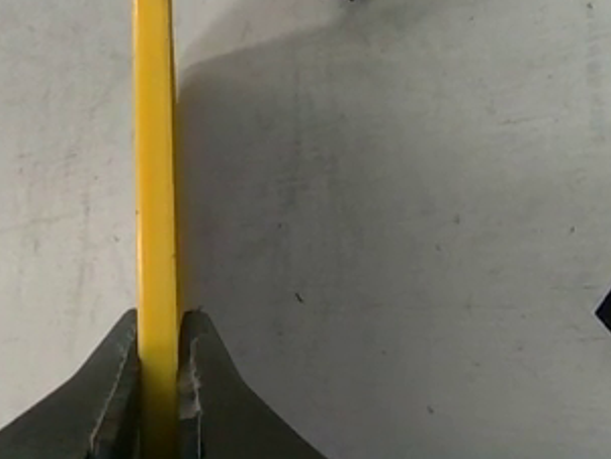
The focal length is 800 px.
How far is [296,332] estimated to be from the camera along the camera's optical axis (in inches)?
11.15

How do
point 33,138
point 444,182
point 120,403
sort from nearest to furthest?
point 120,403, point 444,182, point 33,138

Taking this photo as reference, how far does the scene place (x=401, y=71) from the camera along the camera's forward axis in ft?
0.876

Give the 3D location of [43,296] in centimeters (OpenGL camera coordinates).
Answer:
(-13.2, -3.4, -38.7)

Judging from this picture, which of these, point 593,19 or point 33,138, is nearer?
point 593,19

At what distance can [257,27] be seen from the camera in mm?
310

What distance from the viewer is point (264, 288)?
295 millimetres

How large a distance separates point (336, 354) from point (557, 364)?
74mm

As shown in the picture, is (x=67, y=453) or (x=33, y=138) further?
(x=33, y=138)

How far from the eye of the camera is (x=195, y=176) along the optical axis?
1.065 feet

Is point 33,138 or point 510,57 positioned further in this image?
point 33,138

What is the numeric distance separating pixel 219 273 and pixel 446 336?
0.100 m

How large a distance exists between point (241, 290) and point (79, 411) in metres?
0.208

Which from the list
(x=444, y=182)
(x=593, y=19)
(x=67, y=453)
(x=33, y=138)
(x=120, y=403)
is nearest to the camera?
(x=67, y=453)

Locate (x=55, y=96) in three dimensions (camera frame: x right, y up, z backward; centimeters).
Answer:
(-12.9, 6.9, -39.8)

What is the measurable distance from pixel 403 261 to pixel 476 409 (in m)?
0.051

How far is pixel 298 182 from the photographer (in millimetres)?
290

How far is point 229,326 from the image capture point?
11.94 inches

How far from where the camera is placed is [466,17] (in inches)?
10.01

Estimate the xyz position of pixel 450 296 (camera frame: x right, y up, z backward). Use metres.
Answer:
(0.043, -0.020, -0.247)

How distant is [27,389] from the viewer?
38.8cm

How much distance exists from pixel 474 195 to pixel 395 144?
33mm

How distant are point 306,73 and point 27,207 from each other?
19.0 cm
